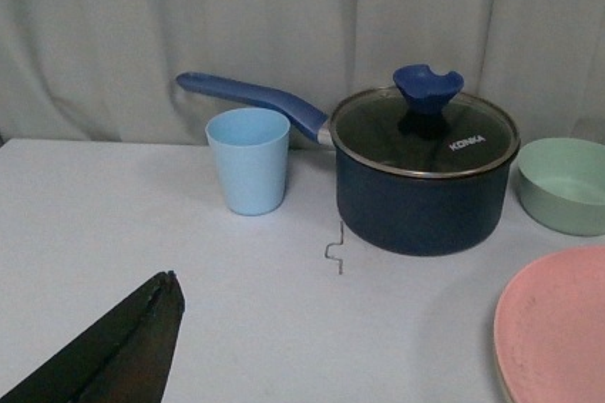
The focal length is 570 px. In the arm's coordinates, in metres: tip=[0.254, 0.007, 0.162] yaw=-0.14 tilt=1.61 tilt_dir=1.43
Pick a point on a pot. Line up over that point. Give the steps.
Pot: pixel (393, 192)
Where the gripper would land: below the picture
Error right in the picture ≈ 0.035 m
Error up in the picture ≈ 0.319 m
Picture right, in the arm's axes = (cos(yaw), sin(yaw)) = (cos(-0.14), sin(-0.14)) = (0.990, -0.140)
Picture up, in the arm's axes = (-sin(yaw), cos(yaw)) = (0.140, 0.990)
Move = error right × picture right + error up × picture up = 0.035 × (0.990, -0.140) + 0.319 × (0.140, 0.990) = (0.079, 0.311) m
New position = tip + move = (0.254, 0.007) + (0.079, 0.311) = (0.333, 0.318) m
Distance to move = √(0.079² + 0.311²) = 0.321 m
Lined up to begin with (within 0.02 m)? 0.321 ≥ 0.02, so no
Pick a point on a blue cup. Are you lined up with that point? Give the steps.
Blue cup: pixel (256, 160)
Where the gripper would land: below the picture
Error right in the picture ≈ -0.083 m
Error up in the picture ≈ 0.367 m
Picture right, in the arm's axes = (cos(yaw), sin(yaw)) = (cos(-0.14), sin(-0.14)) = (0.990, -0.140)
Picture up, in the arm's axes = (-sin(yaw), cos(yaw)) = (0.140, 0.990)
Move = error right × picture right + error up × picture up = -0.083 × (0.990, -0.140) + 0.367 × (0.140, 0.990) = (-0.031, 0.375) m
New position = tip + move = (0.254, 0.007) + (-0.031, 0.375) = (0.223, 0.382) m
Distance to move = √((-0.031)² + 0.375²) = 0.376 m
Lined up (within 0.02 m)? 0.376 ≥ 0.02, so no
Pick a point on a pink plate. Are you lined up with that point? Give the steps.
Pink plate: pixel (582, 388)
Where the gripper would land: below the picture
Error right in the picture ≈ 0.155 m
Error up in the picture ≈ 0.180 m
Picture right, in the arm's axes = (cos(yaw), sin(yaw)) = (cos(-0.14), sin(-0.14)) = (0.990, -0.140)
Picture up, in the arm's axes = (-sin(yaw), cos(yaw)) = (0.140, 0.990)
Move = error right × picture right + error up × picture up = 0.155 × (0.990, -0.140) + 0.180 × (0.140, 0.990) = (0.179, 0.157) m
New position = tip + move = (0.254, 0.007) + (0.179, 0.157) = (0.433, 0.164) m
Distance to move = √(0.179² + 0.157²) = 0.238 m
Lined up (within 0.02 m)? 0.238 ≥ 0.02, so no
